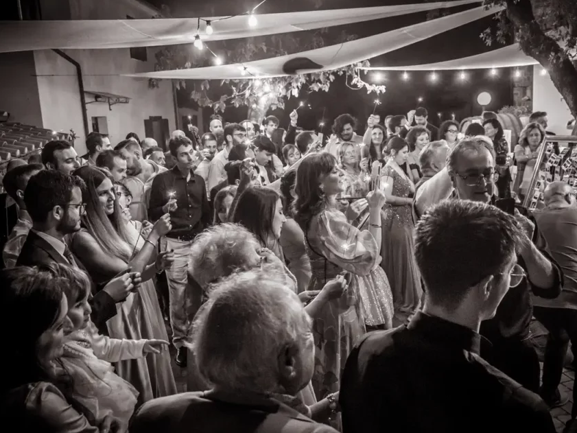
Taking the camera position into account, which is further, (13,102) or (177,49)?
(177,49)

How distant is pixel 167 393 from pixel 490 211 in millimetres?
2330

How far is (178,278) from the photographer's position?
4.35m

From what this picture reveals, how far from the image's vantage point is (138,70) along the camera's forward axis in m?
16.9

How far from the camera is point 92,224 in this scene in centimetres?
274

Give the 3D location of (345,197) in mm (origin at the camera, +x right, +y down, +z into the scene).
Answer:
(402, -131, 3320)

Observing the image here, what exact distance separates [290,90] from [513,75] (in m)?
8.05

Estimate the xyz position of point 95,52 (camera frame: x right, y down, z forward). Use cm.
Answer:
(-559, -474, 1380)

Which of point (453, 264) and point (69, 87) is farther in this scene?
point (69, 87)

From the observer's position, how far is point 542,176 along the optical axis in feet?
16.4

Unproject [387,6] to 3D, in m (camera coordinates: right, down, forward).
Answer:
(1.28, -2.71, 6.03)

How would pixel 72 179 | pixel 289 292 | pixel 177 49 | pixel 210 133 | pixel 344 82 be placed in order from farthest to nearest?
pixel 344 82 > pixel 177 49 > pixel 210 133 > pixel 72 179 > pixel 289 292

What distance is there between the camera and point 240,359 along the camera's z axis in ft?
3.53

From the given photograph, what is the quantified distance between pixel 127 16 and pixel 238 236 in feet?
55.4

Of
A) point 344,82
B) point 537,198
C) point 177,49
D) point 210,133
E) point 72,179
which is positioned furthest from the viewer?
point 344,82

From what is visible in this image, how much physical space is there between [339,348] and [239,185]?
2.19 m

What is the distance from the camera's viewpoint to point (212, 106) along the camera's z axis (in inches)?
749

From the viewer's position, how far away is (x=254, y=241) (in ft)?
6.99

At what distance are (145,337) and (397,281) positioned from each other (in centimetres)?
300

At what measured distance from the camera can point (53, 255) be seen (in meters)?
2.32

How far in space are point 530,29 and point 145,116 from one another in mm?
14221

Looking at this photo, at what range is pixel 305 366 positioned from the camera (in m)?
1.17

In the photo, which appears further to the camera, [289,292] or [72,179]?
[72,179]
